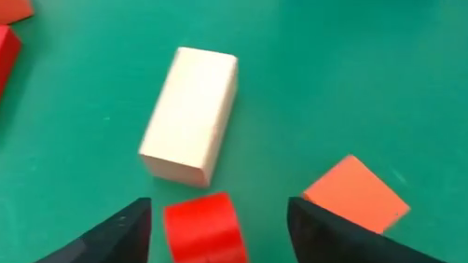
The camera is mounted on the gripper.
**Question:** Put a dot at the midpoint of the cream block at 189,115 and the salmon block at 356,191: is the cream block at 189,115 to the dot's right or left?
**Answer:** left

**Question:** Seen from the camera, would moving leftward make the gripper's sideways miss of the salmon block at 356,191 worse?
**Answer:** yes

